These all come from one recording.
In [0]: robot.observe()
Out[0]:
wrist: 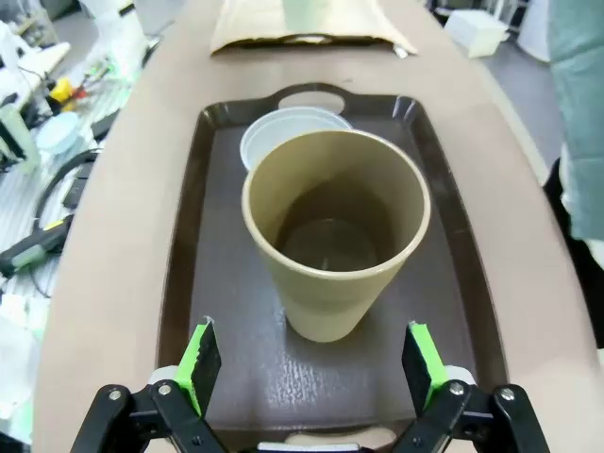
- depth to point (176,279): 29.0 cm
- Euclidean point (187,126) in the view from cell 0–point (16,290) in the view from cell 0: 43.2 cm
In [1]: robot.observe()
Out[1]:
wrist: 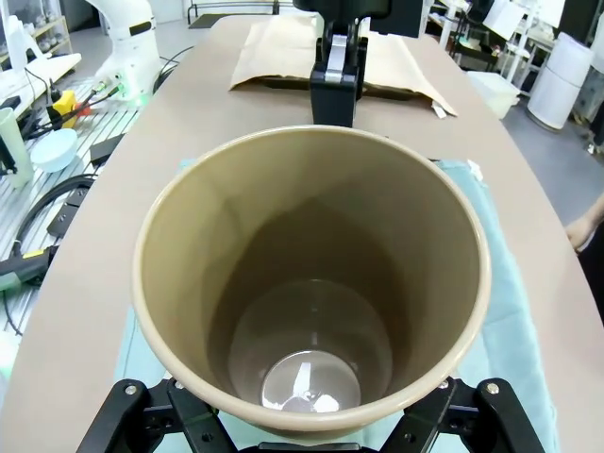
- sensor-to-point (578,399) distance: 21.6 cm
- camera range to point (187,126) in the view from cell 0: 42.6 cm
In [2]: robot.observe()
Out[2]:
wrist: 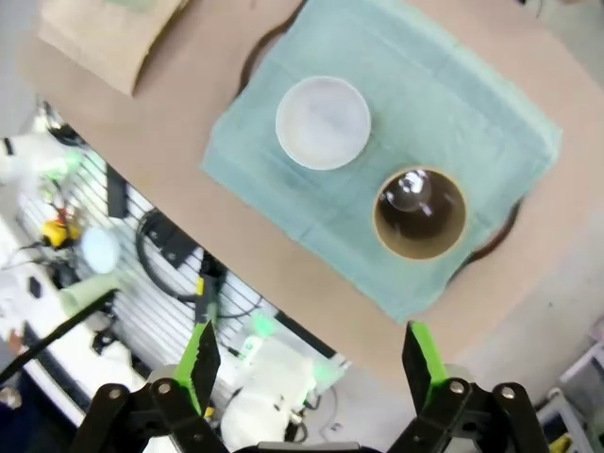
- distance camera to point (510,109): 36.2 cm
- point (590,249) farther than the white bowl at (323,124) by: 67.9 cm
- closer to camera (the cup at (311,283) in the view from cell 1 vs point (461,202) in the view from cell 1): point (461,202) in the view from cell 1
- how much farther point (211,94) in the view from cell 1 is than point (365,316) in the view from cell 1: 32.7 cm
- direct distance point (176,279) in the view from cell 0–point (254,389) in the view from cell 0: 11.8 cm
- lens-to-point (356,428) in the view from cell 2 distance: 163.0 cm
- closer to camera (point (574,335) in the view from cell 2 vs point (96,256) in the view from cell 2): point (96,256) in the view from cell 2
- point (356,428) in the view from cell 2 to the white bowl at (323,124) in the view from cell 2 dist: 170.8 cm
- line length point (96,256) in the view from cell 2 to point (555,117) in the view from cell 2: 94.8 cm
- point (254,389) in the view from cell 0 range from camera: 25.7 cm
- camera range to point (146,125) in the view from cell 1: 42.8 cm
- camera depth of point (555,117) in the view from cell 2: 36.7 cm
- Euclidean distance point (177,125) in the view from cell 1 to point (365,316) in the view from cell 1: 38.7 cm
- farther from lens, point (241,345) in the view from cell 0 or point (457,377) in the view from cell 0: point (241,345) in the view from cell 0
